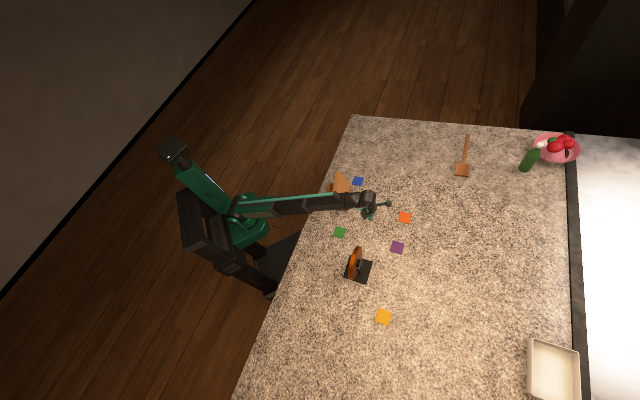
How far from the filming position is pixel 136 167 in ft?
13.070

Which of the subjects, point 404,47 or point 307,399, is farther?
point 404,47

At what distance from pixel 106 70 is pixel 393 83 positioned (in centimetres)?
418.8

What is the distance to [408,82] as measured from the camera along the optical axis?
356.4 cm

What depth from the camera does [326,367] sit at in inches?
51.69

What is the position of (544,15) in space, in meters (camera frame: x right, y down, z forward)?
(2.779, -2.284, 3.258)

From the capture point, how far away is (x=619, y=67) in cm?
180.3

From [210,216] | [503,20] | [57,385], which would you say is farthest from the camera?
[503,20]

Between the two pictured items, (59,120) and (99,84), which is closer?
(59,120)

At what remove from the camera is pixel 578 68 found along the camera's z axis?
1891mm

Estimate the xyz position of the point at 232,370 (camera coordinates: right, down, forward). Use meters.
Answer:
(-0.749, 1.459, 2.253)

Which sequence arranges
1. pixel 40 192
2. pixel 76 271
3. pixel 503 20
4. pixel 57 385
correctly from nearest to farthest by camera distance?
pixel 57 385
pixel 76 271
pixel 40 192
pixel 503 20

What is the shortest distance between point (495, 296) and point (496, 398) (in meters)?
0.426

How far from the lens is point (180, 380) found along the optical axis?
7.571 feet

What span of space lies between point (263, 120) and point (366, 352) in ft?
11.046

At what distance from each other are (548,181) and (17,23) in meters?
5.392

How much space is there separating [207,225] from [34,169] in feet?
11.158

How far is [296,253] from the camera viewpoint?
165.2 centimetres

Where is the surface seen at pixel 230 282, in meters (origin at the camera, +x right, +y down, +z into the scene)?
(-0.908, 0.837, 2.672)

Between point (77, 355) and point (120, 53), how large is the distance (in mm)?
4078

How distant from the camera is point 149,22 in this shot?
4.291 metres

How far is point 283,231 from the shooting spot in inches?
111.51

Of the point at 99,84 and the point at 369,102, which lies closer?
the point at 369,102
